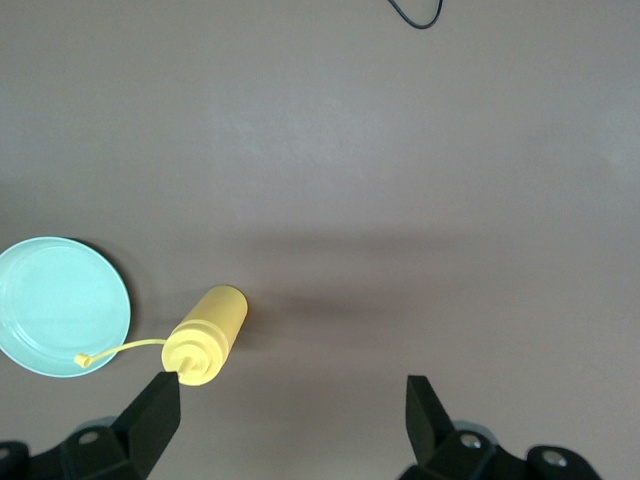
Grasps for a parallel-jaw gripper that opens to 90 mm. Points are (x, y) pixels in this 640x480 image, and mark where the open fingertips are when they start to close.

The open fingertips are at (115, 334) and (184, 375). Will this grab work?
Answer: No

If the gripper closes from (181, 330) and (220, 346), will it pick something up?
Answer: No

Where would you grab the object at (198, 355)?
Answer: [[164, 326], [231, 370]]

